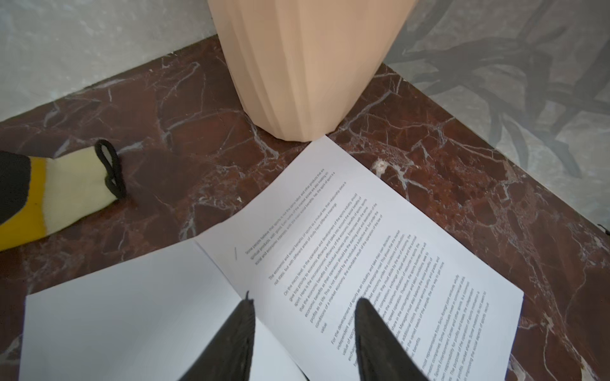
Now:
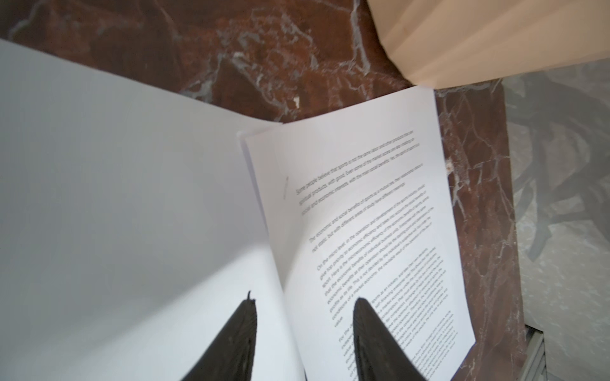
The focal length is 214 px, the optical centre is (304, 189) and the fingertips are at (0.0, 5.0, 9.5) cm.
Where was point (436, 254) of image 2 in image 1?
[403, 235]
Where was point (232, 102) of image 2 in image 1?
[205, 220]
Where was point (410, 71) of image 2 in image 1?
[301, 138]
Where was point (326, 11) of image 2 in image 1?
[239, 147]
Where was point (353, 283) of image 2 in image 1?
[324, 293]
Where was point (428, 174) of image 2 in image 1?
[355, 185]
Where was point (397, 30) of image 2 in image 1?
[275, 128]
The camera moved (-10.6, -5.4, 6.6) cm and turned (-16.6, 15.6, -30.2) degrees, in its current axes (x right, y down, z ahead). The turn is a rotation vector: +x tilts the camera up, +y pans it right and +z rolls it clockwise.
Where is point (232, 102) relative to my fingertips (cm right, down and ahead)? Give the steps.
In image 1: (205, 220)
Lens distortion: small
With the camera's turn undone = (205, 220) rotated by (16.6, -15.6, 30.2) degrees = (133, 75)
Shift in x = 133 - 232 = -99 px
Pixels from centre = 133 - 304 = -171 px
Depth = (focal length · move right - pixels from centre · move ahead) / shift = (214 · (-10.6) - (-171) · 6.6) / (-99) = (-2268.4 - (-1128.6)) / (-99) = -1139.8 / (-99) = 11.5 cm
Right of the camera ≈ -3.8 cm
Down from the camera ≈ -4.4 cm
Offset = (right, down, depth) - fingertips = (-3.8, -4.4, 11.5) - (0.0, 5.0, 9.5) = (-3.8, -9.4, 2.0) cm
Between the fingers? no
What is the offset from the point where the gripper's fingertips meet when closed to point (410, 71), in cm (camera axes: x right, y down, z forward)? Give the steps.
In image 1: (301, 138)
Lens distortion: small
With the camera's turn undone = (301, 138) rotated by (16.6, -15.6, 30.2) degrees = (288, 56)
Shift in x = 288 - 410 = -122 px
Pixels from centre = 288 - 304 = -16 px
Depth = (focal length · move right - pixels from centre · move ahead) / shift = (214 · (-10.6) - (-16) · 6.6) / (-122) = (-2268.4 - (-105.6)) / (-122) = -2162.8 / (-122) = 17.7 cm
Right of the camera ≈ 8.8 cm
Down from the camera ≈ -9.1 cm
Offset = (right, down, depth) - fingertips = (8.8, -9.1, 17.7) - (0.0, 5.0, 9.5) = (8.8, -14.1, 8.2) cm
Between the fingers? no
